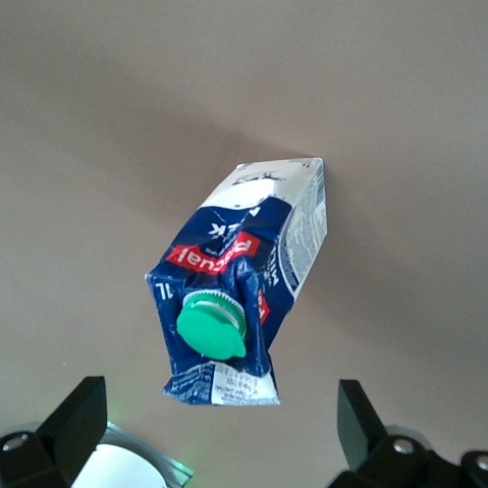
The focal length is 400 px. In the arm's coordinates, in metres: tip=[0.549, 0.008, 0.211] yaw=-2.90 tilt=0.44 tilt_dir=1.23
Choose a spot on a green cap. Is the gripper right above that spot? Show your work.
Green cap: pixel (212, 325)
Going straight down, the gripper lands at: (238, 356)
Error right in the picture ≈ -0.010 m
Error up in the picture ≈ 0.020 m
Picture right, in the arm's axes = (cos(yaw), sin(yaw)) = (cos(-2.90), sin(-2.90)) = (-0.971, -0.239)
Picture up, in the arm's axes = (-sin(yaw), cos(yaw)) = (0.239, -0.971)
Move = error right × picture right + error up × picture up = -0.010 × (-0.971, -0.239) + 0.020 × (0.239, -0.971) = (0.014, -0.017) m
Target = tip + move = (0.549, 0.008) + (0.014, -0.017) = (0.563, -0.009) m
Distance to move = √(0.014² + (-0.017)²) = 0.022 m
Lined up (within 0.02 m)? 0.022 ≥ 0.02, so no
